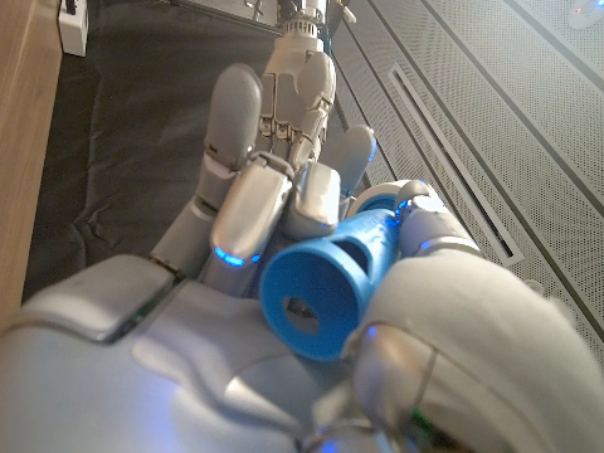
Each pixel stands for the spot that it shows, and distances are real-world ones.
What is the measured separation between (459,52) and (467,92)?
0.15m

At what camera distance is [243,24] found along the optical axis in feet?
3.32

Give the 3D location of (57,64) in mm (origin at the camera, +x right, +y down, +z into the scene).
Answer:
(-540, -329, 560)

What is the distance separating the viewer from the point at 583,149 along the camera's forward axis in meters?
0.99

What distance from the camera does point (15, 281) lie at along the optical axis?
348 mm

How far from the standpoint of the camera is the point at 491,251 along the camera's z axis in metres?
1.12

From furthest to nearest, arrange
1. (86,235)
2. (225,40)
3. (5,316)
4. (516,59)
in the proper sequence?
(516,59)
(225,40)
(86,235)
(5,316)

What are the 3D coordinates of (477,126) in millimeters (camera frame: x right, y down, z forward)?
(653, -348, 1154)

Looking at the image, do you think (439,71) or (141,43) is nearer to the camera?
(141,43)

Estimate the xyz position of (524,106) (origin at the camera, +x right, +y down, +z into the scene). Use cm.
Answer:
(75.6, -38.2, 107.6)

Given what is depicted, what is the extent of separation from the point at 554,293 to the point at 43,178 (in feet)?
4.70

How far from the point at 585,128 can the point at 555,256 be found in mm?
374

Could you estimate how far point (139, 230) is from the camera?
489 mm

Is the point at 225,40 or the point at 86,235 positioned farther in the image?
the point at 225,40

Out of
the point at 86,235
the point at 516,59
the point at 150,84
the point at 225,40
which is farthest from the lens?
the point at 516,59

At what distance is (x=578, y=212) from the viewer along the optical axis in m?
0.99

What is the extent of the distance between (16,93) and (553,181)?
1403 mm

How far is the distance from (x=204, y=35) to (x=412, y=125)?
0.92 m

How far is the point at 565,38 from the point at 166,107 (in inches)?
49.81

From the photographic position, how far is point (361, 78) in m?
1.51

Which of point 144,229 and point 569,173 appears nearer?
point 144,229

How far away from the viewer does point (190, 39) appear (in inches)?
32.92

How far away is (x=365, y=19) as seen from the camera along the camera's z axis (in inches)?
59.61
